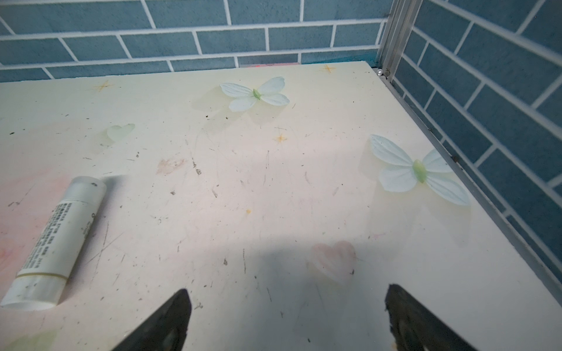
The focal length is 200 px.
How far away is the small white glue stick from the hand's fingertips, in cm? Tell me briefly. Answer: The small white glue stick is 16.8 cm away.
